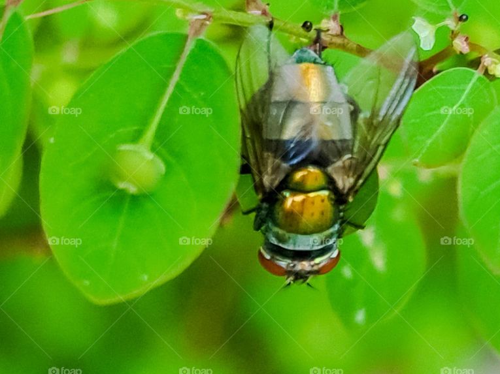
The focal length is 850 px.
grip width for the green leaf @ [178, 200] = 0.007 m
the green leaf @ [178, 200] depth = 0.032 m
the fly depth from viewpoint = 0.034 m
